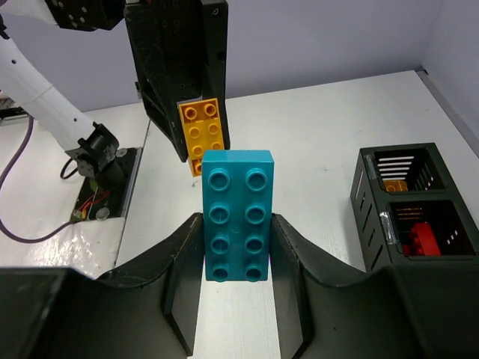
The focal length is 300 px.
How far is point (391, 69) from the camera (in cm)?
79.3
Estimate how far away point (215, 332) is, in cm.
44.1
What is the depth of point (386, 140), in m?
0.617
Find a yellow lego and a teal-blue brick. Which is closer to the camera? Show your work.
Yellow lego: pixel (200, 116), depth: about 24.1 cm
Teal-blue brick: pixel (236, 179), depth: about 12.8 cm
Depths: 12.8 < 24.1
Closer: teal-blue brick
